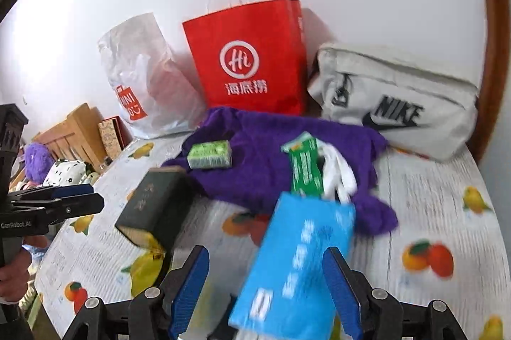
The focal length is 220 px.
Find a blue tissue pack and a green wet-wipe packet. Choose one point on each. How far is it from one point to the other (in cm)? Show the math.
Blue tissue pack: pixel (284, 300), depth: about 16.8 cm
Green wet-wipe packet: pixel (212, 155), depth: about 36.3 cm
Offset across the image: about 18.9 cm
Depth offset = 36.3 - 16.8 = 19.5 cm
Total distance = sqrt(offset across the image^2 + depth offset^2) = sqrt(18.9^2 + 19.5^2) = 27.2 cm
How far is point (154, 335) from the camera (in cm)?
5.2
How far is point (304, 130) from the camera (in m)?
0.408
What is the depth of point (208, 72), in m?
0.422
